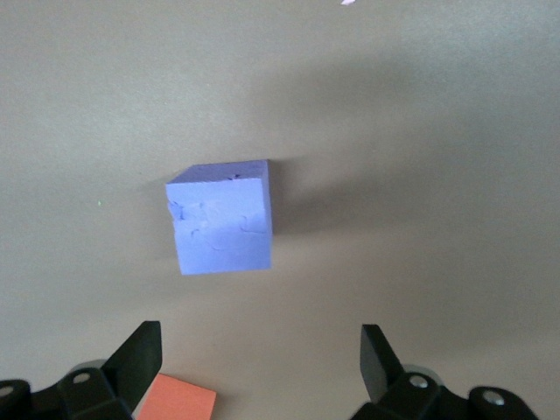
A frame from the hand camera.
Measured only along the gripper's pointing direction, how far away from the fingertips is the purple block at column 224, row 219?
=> 2.0 inches more.
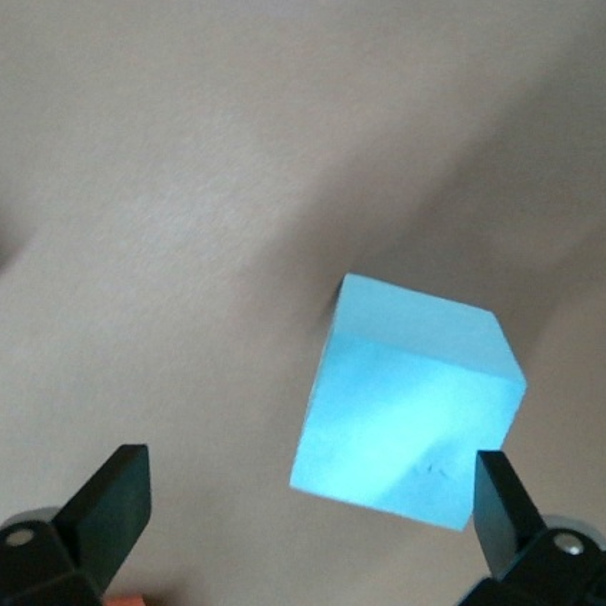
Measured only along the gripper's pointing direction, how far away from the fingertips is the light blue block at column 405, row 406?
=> 0.3 inches more.
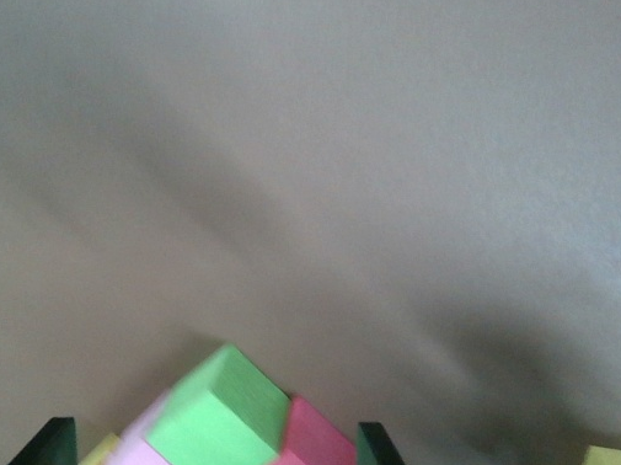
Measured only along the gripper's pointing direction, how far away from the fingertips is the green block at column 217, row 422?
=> 4.5 inches more.
